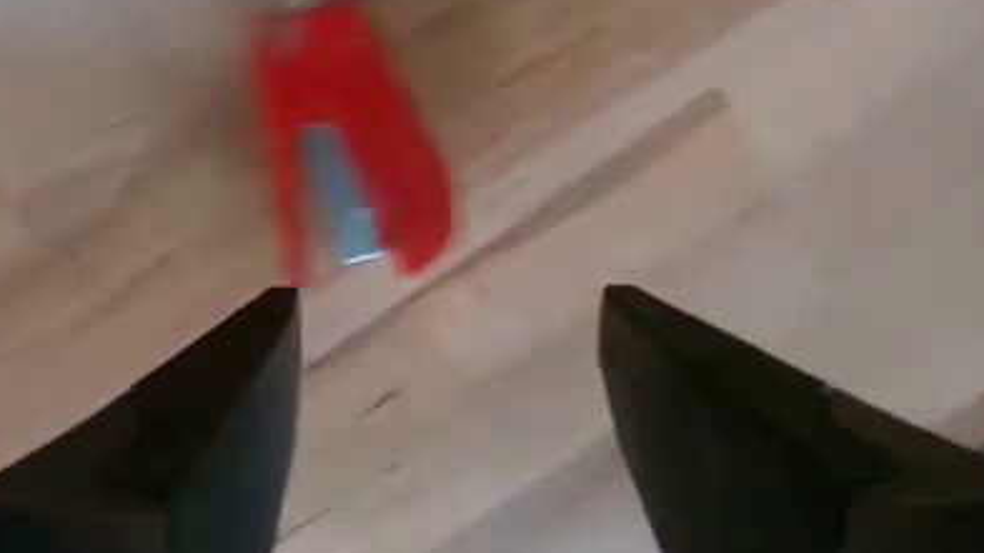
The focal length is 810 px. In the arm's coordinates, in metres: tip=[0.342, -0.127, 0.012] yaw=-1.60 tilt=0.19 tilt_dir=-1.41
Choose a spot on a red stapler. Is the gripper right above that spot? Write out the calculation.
Red stapler: pixel (346, 138)
Spot straight below the gripper: (423, 247)
Offset right in the picture: about -0.015 m
Offset up in the picture: about 0.024 m
Picture right, in the arm's axes = (cos(yaw), sin(yaw)) = (cos(-1.60), sin(-1.60)) = (-0.029, -1.000)
Picture up, in the arm's axes = (-sin(yaw), cos(yaw)) = (1.000, -0.029)
Move = offset right * picture right + offset up * picture up = -0.015 * (-0.029, -1.000) + 0.024 * (1.000, -0.029) = (0.024, 0.014) m
Goal = tip + move = (0.342, -0.127) + (0.024, 0.014) = (0.366, -0.113) m
Length of the move = sqrt(0.024^2 + 0.014^2) = 0.028 m
Lined up (within 0.02 m)? 0.028 >= 0.02, so no
